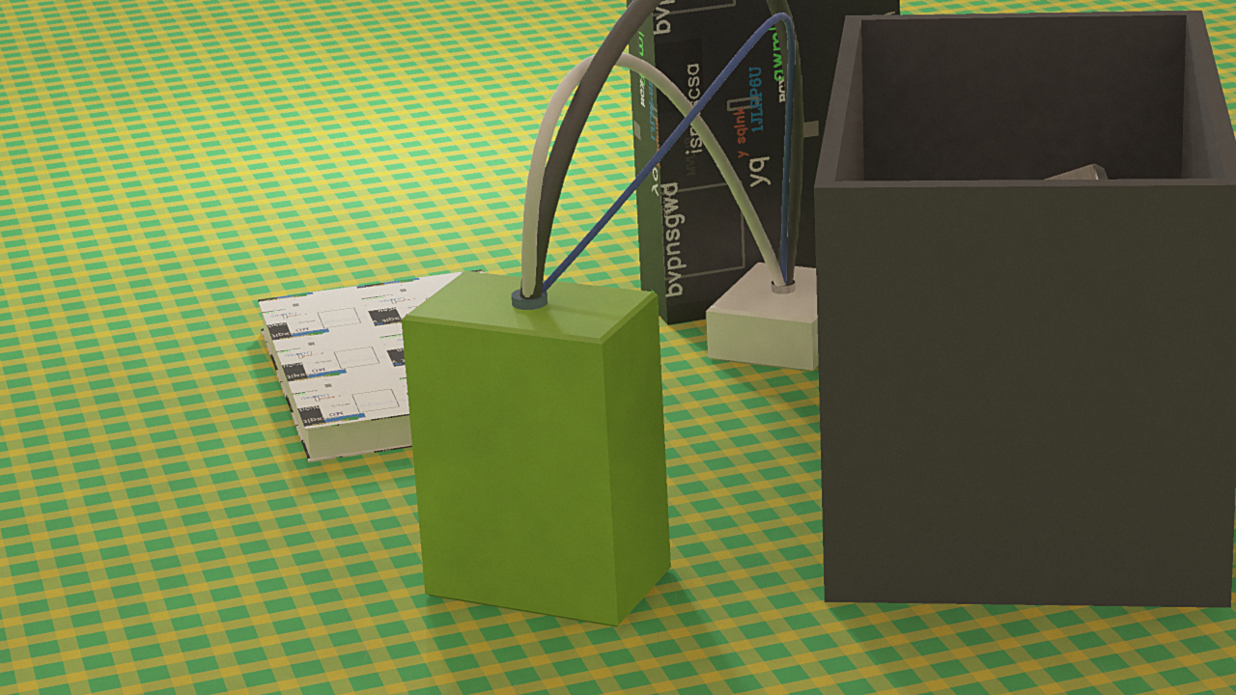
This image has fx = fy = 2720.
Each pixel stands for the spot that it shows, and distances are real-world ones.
**Distance of the point at (x=378, y=598) relative to the point at (x=744, y=115)?**
roughly 0.45 m

**If I'm looking through this camera, how far away is the point at (x=378, y=598)?**
roughly 1.39 m

**Distance of the point at (x=557, y=111) from camera < 0.6 m? Yes or no?**
no

**Estimate how far from the lens the point at (x=403, y=394) is.**
roughly 1.59 m

